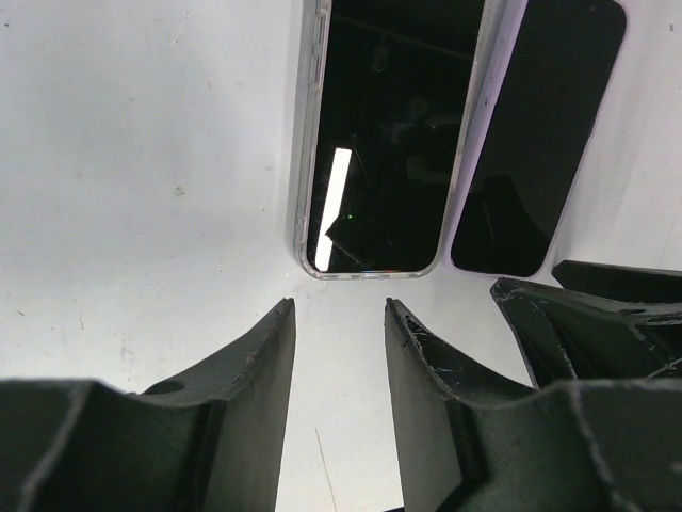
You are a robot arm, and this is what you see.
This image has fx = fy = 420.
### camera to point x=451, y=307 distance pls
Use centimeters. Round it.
23 centimeters

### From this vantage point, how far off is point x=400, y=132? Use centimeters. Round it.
18 centimeters

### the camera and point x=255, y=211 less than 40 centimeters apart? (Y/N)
Y

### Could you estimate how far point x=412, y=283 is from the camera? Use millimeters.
215 millimeters

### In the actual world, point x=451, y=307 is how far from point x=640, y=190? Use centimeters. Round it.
16 centimeters

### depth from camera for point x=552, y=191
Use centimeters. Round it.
23 centimeters

